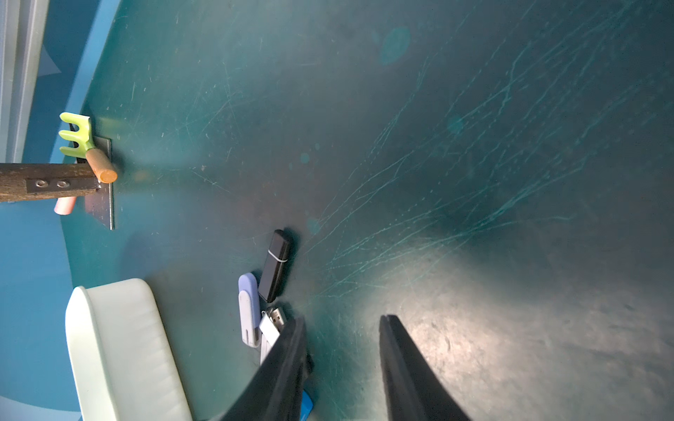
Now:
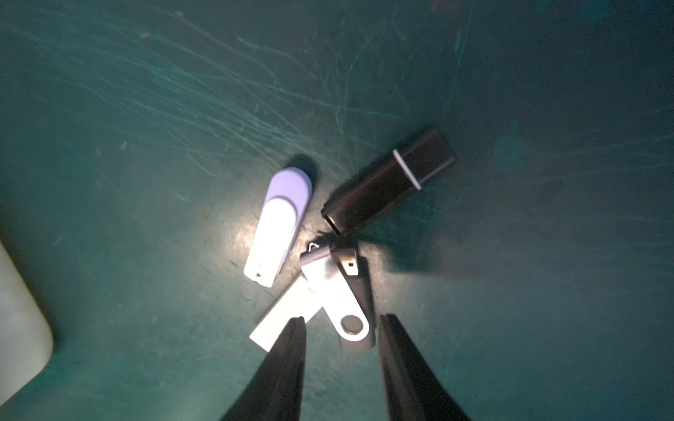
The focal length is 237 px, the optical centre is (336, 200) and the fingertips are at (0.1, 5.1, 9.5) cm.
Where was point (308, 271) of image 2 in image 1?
[262, 329]
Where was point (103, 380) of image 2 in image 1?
out of view
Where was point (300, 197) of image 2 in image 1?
[248, 287]
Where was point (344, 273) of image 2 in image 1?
[275, 324]
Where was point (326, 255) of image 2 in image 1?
[267, 316]
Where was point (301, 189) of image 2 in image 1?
[247, 282]
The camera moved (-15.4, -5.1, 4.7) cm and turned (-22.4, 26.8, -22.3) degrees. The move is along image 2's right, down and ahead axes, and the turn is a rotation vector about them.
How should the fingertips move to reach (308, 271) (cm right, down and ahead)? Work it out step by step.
Same point in image 1: (262, 329)
Lens distortion: small
Without the rotation = (262, 329) rotated by (22.4, -26.8, 22.3) degrees = (87, 181)
Disparity in x = 87 - 308 = -221 px
Pixels from centre = 87 - 336 = -249 px
Depth = (focal length × move right - pixels from centre × move ahead) / disparity = (237 × (-15.4) - (-249) × 4.7) / (-221) = (-3649.8 - (-1170.3)) / (-221) = -2479.5 / (-221) = 11.2 cm
Right of the camera ≈ -1.3 cm
Down from the camera ≈ 3.1 cm
Offset = (right, down, depth) - fingertips = (-1.3, 3.1, 11.2) - (0.1, 5.1, 9.5) = (-1.4, -2.0, 1.7) cm
Between the fingers? no
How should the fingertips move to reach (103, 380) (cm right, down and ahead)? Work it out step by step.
Same point in image 1: out of view, so can't triangulate
Depth ≈ 18.8 cm
Right of the camera ≈ -18.5 cm
Down from the camera ≈ 13.4 cm
Offset = (right, down, depth) - fingertips = (-18.5, 13.4, 18.8) - (0.1, 5.1, 9.5) = (-18.6, 8.3, 9.3) cm
Between the fingers? no
